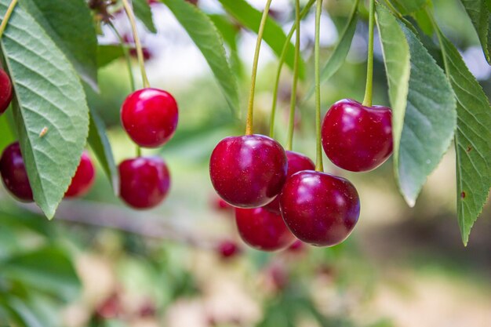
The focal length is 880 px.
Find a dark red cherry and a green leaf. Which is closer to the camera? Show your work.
Dark red cherry: pixel (248, 170), depth: about 24.4 cm
Green leaf: pixel (420, 104), depth: about 21.0 cm
Comparison: 21.0 < 24.4
Answer: green leaf
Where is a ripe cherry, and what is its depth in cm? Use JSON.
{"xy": [319, 207], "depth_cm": 24.2}
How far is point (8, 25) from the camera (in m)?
0.24
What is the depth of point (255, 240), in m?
0.28
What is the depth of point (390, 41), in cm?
20.8
